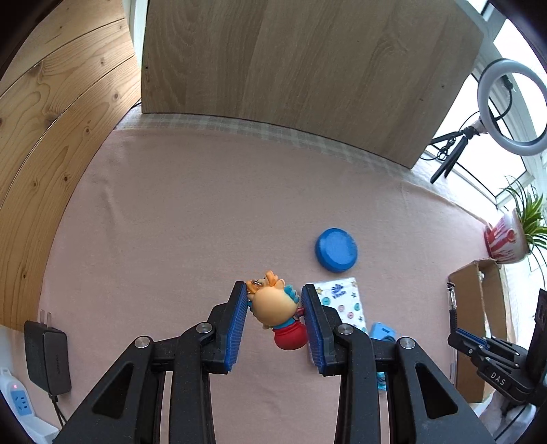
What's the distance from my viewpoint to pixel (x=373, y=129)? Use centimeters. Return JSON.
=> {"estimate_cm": 32.2}
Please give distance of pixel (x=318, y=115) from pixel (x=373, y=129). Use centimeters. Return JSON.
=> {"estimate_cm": 10.9}
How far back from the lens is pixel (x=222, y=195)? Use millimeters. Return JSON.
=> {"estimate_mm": 230}
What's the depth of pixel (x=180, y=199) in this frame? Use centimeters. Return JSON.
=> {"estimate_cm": 21.4}
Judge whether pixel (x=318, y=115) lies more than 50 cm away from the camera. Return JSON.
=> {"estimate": false}
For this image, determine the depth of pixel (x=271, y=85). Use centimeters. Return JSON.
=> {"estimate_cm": 26.3}
